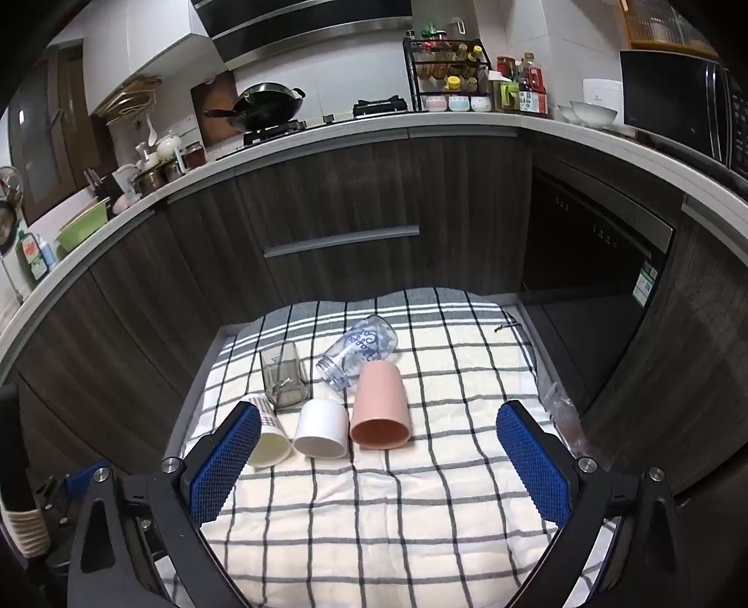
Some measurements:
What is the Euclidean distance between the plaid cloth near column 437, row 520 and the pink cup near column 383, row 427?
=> 14.2 centimetres
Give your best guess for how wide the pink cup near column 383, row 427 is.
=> 6.6 centimetres
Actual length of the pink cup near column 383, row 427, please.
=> 12.1 centimetres
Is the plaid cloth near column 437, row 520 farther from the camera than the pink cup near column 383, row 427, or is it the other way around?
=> the pink cup
